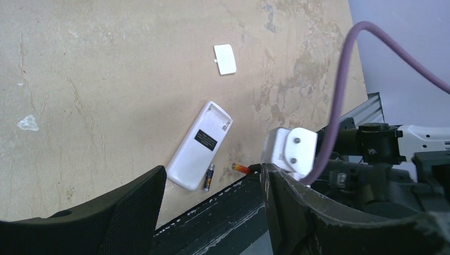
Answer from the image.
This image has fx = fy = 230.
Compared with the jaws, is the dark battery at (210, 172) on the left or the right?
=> left
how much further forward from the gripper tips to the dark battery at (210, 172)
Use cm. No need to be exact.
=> 11
